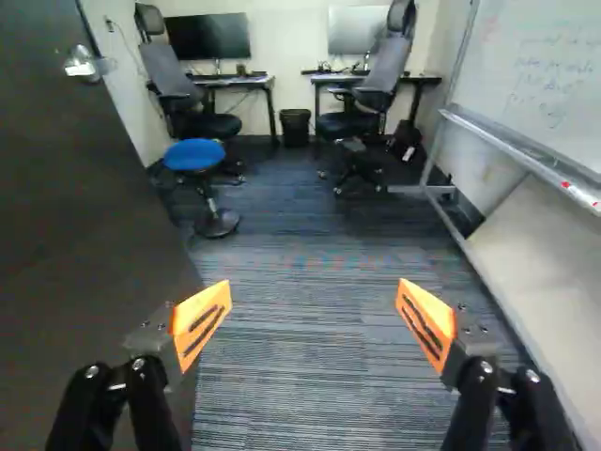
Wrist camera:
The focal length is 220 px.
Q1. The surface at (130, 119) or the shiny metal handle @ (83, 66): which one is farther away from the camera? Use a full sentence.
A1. Comparing how far the surface at (130, 119) and the shiny metal handle @ (83, 66) are from the camera, the farther is the surface at (130, 119).

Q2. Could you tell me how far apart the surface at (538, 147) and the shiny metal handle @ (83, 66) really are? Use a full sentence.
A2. The real-world distance between the surface at (538, 147) and the shiny metal handle @ (83, 66) is approximately 141.1cm.

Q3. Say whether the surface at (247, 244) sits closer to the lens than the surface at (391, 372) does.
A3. No.

